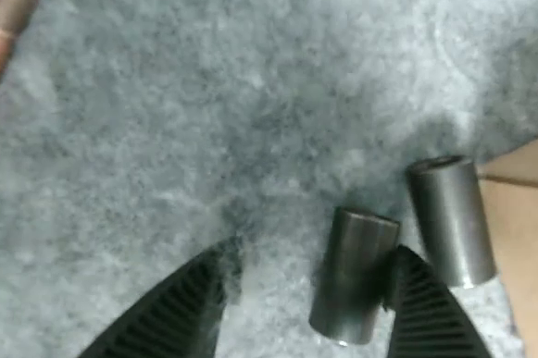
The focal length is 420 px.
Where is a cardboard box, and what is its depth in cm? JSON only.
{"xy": [521, 231], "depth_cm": 11.7}
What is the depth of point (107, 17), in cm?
10.6
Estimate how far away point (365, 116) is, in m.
0.117
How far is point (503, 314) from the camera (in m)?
0.131
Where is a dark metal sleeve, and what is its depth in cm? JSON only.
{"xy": [355, 274], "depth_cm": 11.5}
